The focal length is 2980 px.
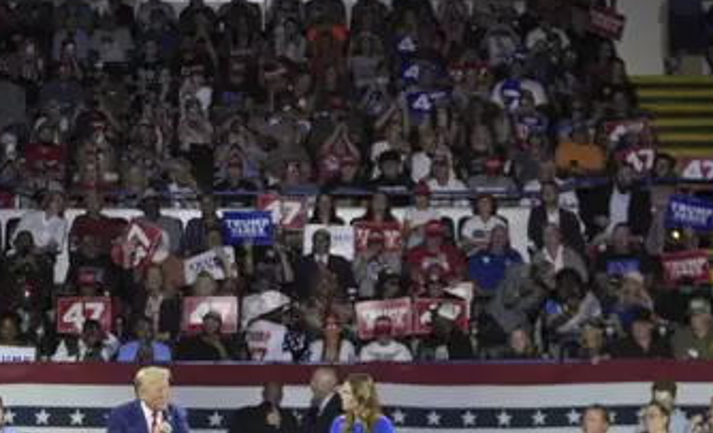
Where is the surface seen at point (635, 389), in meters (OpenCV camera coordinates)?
(2.19, 1.36, 23.59)

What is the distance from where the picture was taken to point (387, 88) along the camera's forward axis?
30949 mm

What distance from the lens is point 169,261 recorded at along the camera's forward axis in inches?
1063

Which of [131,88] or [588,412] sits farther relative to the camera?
[131,88]

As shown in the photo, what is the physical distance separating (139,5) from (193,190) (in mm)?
5438

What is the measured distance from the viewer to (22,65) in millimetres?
31601

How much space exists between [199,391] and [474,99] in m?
7.33

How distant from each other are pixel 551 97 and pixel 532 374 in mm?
7761

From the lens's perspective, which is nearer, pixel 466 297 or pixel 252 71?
pixel 466 297

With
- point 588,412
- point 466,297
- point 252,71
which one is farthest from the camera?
point 252,71

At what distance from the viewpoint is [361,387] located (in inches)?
772

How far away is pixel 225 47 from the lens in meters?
32.0

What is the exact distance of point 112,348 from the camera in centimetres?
2514

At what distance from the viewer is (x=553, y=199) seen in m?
28.0

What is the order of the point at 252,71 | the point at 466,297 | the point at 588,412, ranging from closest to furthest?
the point at 588,412 → the point at 466,297 → the point at 252,71

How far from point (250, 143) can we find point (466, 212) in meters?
2.32

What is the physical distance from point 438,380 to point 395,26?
9.33 m

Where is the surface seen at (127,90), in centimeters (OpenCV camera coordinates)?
(-241, -133, 3129)

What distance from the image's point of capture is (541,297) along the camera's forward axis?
26504 mm

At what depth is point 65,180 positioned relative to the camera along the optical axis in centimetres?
2942

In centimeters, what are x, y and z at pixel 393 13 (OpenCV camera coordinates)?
(41, -224, 3287)

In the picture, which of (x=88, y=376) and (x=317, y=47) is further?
(x=317, y=47)

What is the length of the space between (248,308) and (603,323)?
314cm
